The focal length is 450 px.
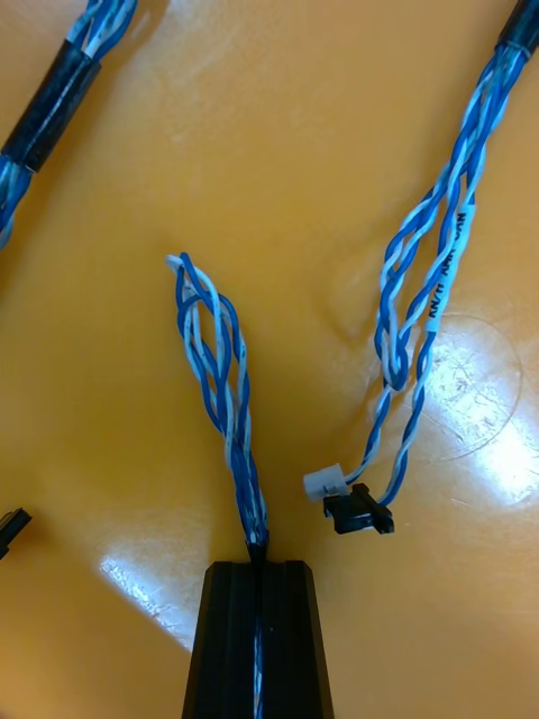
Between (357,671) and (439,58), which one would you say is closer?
(439,58)

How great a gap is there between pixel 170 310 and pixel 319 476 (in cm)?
4.5

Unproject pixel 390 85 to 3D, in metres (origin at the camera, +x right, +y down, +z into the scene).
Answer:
(0.022, -0.046, 0.073)

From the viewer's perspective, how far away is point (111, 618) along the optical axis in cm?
10.3

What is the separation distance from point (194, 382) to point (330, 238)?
0.037 meters

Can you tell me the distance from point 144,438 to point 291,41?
76mm

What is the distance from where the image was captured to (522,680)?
0.115m

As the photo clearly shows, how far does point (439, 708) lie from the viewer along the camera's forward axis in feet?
0.381

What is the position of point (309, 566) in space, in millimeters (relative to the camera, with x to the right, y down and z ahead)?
(11, 47, 100)

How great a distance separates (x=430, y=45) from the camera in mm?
72

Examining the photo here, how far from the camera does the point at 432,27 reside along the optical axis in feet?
0.233

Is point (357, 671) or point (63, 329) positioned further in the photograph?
point (357, 671)

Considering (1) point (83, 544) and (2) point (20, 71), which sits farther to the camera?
(1) point (83, 544)

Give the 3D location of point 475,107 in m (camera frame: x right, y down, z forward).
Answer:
(0.035, -0.041, 0.071)

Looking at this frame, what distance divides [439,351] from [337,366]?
2.0 cm

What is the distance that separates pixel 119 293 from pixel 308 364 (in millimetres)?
38

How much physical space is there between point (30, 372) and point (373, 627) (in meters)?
0.098

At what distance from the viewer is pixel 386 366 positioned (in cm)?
8.3

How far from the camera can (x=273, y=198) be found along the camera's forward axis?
0.255ft

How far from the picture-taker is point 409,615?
0.106 meters

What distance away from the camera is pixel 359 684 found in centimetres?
11.2
